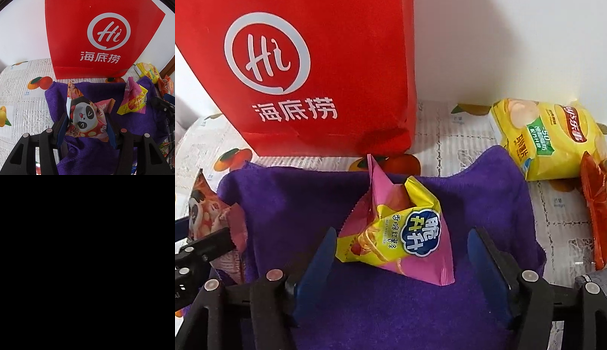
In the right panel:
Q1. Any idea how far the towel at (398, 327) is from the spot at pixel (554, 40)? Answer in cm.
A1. 36.5 centimetres

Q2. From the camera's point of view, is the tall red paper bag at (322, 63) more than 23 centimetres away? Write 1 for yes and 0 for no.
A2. 0

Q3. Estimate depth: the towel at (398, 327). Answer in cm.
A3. 16.8 centimetres

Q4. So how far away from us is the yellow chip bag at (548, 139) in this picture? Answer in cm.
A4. 20.7 centimetres

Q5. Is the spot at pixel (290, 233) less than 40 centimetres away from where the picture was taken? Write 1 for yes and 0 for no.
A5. 1

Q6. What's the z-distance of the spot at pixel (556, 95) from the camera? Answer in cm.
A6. 27.4 centimetres

